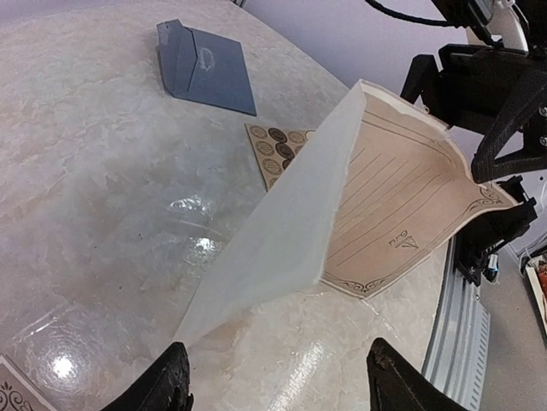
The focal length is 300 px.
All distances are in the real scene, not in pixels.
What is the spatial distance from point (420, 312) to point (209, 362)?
0.260m

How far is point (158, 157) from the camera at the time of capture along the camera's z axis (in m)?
0.272

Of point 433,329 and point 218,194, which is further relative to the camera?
point 433,329

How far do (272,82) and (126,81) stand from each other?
0.234 m

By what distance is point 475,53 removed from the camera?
0.525 feet

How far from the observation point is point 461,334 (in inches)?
13.13

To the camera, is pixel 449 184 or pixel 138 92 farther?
pixel 138 92

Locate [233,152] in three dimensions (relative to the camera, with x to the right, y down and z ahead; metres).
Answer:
(-0.044, -0.058, 0.323)

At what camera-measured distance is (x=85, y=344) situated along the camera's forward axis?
15.7 cm

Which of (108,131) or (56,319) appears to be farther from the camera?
(108,131)

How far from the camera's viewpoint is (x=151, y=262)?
21.4cm

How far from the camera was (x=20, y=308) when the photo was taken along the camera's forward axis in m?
0.144

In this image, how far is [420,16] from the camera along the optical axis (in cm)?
50.4

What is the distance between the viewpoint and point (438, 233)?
194 millimetres

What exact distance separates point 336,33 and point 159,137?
548 mm

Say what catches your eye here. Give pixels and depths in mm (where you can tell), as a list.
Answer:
- cream ruled paper letter (393, 214)
- slate-blue paper envelope (205, 72): 386 mm
- beige marbled bench (102, 214): 214 mm

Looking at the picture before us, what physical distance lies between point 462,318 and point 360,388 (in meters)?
0.228

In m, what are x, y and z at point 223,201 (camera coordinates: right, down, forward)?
(-0.048, -0.004, 0.280)
